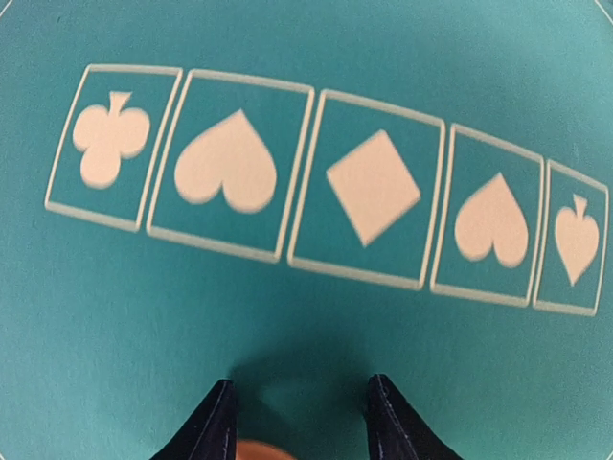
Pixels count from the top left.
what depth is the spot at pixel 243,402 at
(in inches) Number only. 3.7
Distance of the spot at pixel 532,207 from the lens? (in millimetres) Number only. 100
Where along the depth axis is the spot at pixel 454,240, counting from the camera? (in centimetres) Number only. 9.8
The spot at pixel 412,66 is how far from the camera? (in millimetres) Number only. 102
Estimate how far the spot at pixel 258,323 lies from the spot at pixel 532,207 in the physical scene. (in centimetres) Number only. 10.4
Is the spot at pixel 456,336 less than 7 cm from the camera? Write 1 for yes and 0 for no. 0
